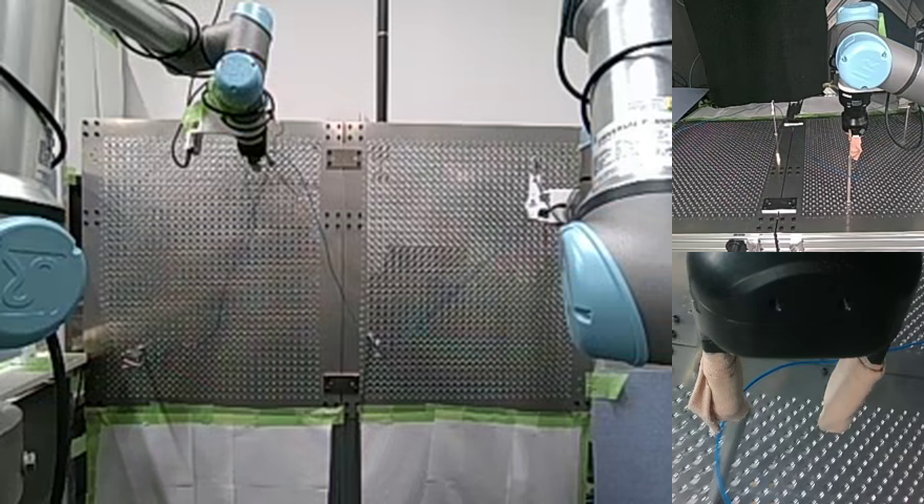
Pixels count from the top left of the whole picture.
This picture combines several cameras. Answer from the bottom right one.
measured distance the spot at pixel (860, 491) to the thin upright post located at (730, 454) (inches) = 7.6
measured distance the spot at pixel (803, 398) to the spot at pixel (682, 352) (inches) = 6.6
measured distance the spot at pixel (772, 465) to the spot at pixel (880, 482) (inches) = 5.0
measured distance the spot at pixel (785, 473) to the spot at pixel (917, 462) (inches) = 6.7
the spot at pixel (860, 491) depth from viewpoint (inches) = 13.9
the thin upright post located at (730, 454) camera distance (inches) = 8.5
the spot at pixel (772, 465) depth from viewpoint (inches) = 13.4
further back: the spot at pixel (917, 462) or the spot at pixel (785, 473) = spot at pixel (917, 462)
